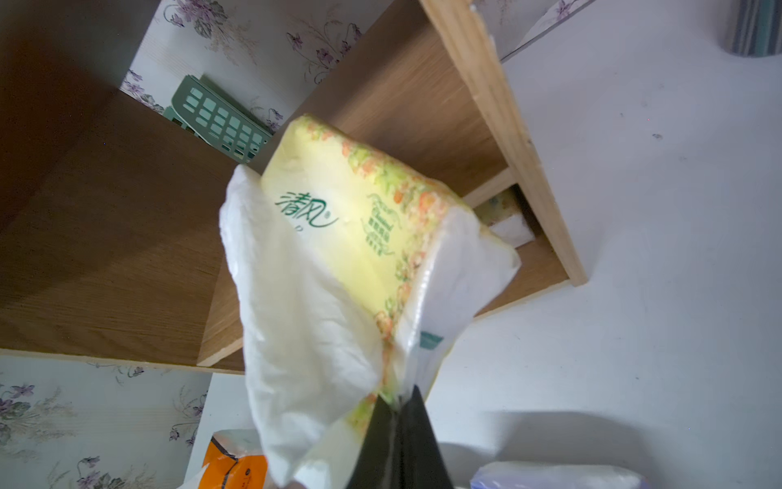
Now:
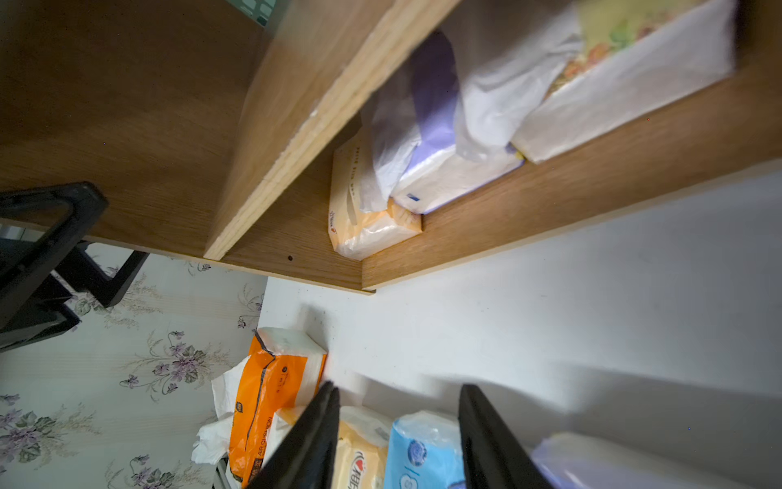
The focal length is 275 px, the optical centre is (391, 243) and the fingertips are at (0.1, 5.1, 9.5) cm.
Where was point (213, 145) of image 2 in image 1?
[205, 265]
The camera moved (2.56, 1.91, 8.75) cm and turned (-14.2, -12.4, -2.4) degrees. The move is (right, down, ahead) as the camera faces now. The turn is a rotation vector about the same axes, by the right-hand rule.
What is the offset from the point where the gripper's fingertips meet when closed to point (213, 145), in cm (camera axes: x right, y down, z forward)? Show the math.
In image 1: (205, 265)
Lens distortion: small
With the camera's turn undone = (205, 265) rotated by (14.2, 12.4, 2.4) degrees = (281, 192)
Shift in x = 281 − 213 = 68 px
Pixels from centre = 281 − 391 = -110 px
Depth = (focal length × move right − pixels from centre × move ahead) ÷ shift = (275 × 2.56 − (-110) × 8.75) ÷ 68 = (704 − (-962.5)) ÷ 68 = 1666.5 ÷ 68 = 24.5 cm
Right of the camera ≈ -15.9 cm
Down from the camera ≈ -8.2 cm
Offset = (right, down, depth) − fingertips = (-15.9, -8.2, 24.5) − (0.1, 5.1, 9.5) = (-16.0, -13.3, 15.0) cm
Between the fingers? no
